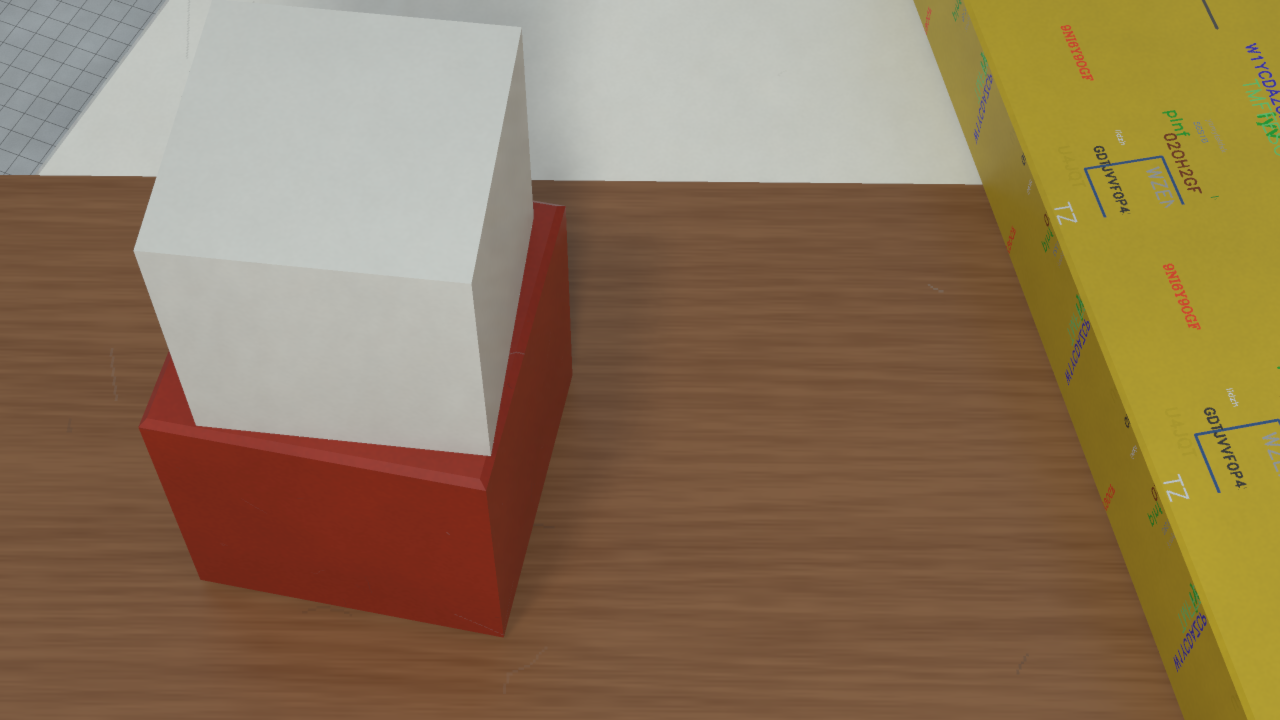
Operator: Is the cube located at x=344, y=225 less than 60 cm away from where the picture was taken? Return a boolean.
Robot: true
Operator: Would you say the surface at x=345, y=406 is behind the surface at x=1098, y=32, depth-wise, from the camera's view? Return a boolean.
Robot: false
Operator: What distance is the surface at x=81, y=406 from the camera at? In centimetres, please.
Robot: 34.7 cm
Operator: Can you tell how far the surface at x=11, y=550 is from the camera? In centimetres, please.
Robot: 33.1 cm
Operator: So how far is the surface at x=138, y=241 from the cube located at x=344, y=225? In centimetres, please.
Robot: 2.6 cm
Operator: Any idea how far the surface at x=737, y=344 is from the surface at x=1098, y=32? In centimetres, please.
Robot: 8.9 cm
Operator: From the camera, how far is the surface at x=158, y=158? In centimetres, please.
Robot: 37.8 cm
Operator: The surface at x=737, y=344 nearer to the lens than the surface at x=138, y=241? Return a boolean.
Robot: false
